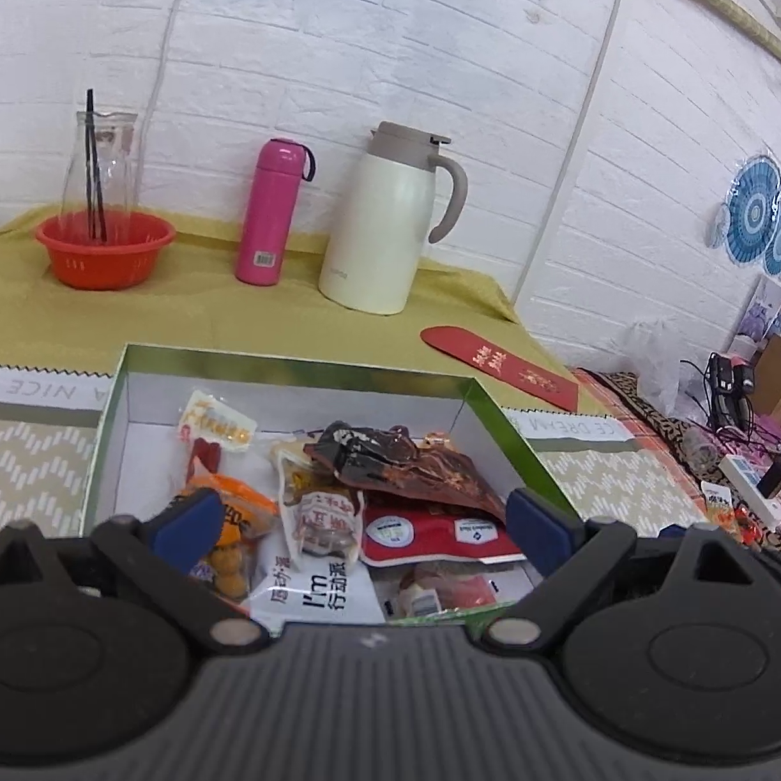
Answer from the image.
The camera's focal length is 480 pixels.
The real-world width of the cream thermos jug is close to 139 mm.
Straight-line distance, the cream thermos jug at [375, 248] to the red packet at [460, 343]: 171 mm.
